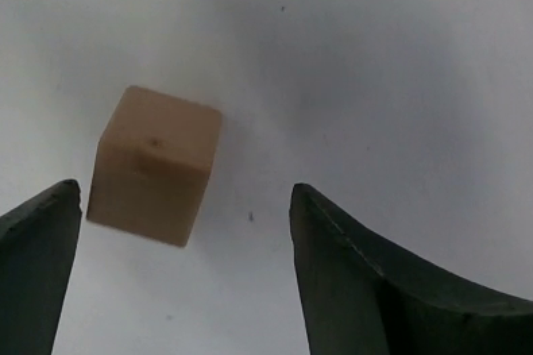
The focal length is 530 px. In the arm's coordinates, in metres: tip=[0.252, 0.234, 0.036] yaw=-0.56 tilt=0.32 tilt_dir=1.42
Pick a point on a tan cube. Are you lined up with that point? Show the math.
Tan cube: at (154, 165)
Going straight down, the gripper lands at: (183, 194)
Offset right in the picture ≈ -0.006 m
Offset up in the picture ≈ 0.014 m
Picture right, in the arm's axes = (cos(yaw), sin(yaw)) = (cos(-0.56), sin(-0.56)) = (0.847, -0.531)
Picture up, in the arm's axes = (-sin(yaw), cos(yaw)) = (0.531, 0.847)
Move = offset right × picture right + offset up × picture up = -0.006 × (0.847, -0.531) + 0.014 × (0.531, 0.847) = (0.002, 0.015) m
New position = tip + move = (0.252, 0.234) + (0.002, 0.015) = (0.254, 0.249) m
Distance to move = √(0.002² + 0.015²) = 0.015 m
Lined up (within 0.02 m)? 0.015 < 0.02, so yes
